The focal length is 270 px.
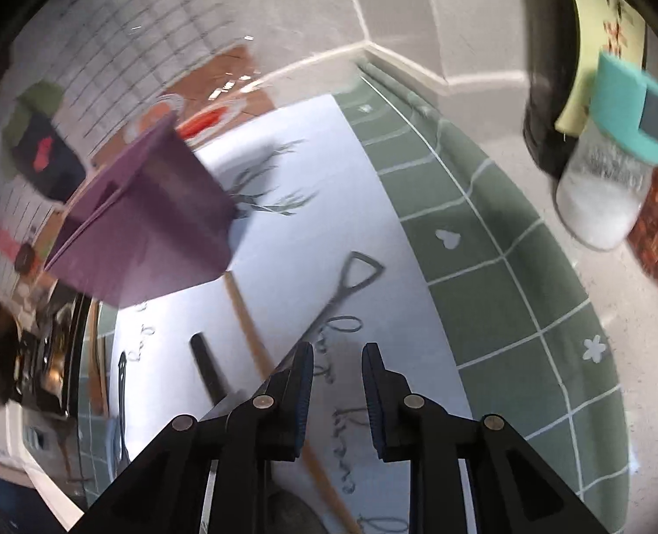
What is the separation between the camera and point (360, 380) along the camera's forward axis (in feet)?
0.411

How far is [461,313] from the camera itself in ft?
0.409

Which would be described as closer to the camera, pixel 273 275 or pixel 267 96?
pixel 273 275

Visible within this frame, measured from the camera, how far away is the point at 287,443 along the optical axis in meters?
0.061

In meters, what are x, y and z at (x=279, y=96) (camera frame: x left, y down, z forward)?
(0.066, -0.229, 0.303)

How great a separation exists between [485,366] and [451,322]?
3.0cm

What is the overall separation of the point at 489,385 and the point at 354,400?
0.220 feet

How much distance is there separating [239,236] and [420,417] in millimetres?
187

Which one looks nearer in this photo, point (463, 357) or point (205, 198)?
point (463, 357)

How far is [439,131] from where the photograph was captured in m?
0.166

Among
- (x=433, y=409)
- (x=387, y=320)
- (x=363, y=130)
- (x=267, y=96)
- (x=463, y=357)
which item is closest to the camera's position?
(x=433, y=409)

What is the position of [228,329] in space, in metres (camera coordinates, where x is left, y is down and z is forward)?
(0.067, 0.041, 0.167)

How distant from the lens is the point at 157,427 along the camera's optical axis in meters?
0.145

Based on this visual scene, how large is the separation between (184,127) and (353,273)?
1.114 feet

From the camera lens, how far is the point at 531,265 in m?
0.111

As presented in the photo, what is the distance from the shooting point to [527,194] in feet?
0.480

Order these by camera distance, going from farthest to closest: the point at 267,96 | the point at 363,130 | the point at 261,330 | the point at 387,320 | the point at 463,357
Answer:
the point at 267,96 > the point at 363,130 > the point at 261,330 > the point at 387,320 > the point at 463,357

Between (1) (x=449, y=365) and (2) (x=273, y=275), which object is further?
(2) (x=273, y=275)

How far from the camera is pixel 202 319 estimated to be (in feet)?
0.590

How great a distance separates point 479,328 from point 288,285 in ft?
0.378

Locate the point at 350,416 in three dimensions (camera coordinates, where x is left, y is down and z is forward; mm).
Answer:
(-10, 73, 117)

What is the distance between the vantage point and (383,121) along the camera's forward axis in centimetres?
22.8

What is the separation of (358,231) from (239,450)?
0.143 meters
